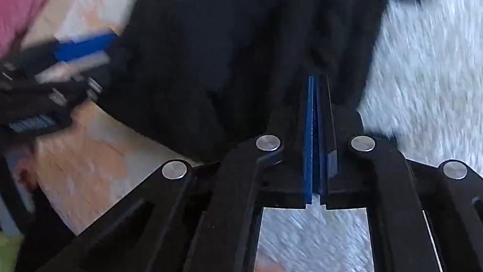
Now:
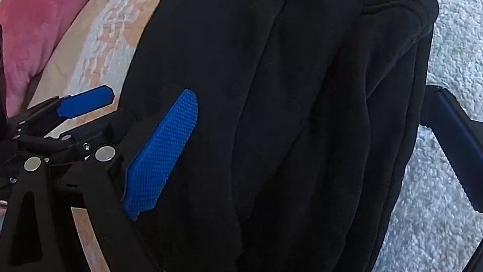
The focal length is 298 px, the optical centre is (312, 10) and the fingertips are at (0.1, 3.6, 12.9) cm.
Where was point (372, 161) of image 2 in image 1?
[361, 8]
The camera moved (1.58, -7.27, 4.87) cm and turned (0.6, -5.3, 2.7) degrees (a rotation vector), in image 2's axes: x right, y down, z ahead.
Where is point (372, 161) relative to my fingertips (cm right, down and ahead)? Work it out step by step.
Match in image 1: (361, 8)
Lens distortion: too large to triangulate
Estimated depth: about 12.5 cm
Right of the camera: about 2.8 cm
Down from the camera: about 7.1 cm
From the fingertips = (right, down, depth) - fingertips = (2.8, 7.1, 12.5) - (0.1, 3.6, 12.9) = (2.7, 3.5, -0.4) cm
Is that point where the fingertips would close? no
